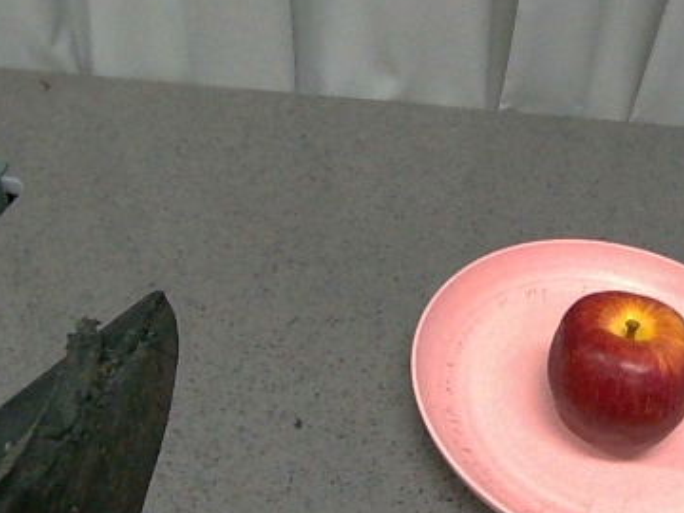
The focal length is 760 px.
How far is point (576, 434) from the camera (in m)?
0.403
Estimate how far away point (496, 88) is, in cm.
74.0
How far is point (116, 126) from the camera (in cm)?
68.3
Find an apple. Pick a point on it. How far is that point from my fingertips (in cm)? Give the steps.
Where the fingertips would meet: pixel (491, 316), depth ~ 10.2 cm
Apple: pixel (620, 358), depth ~ 37.7 cm
Ahead = object depth - fingertip depth = 37.7 - 10.2 = 27.5 cm
Right of the fingertips ~ 9.2 cm
Down from the fingertips ~ 7.1 cm
Distance = sqrt(ahead**2 + right**2 + down**2) = sqrt(27.5**2 + 9.2**2 + 7.1**2) = 29.9 cm
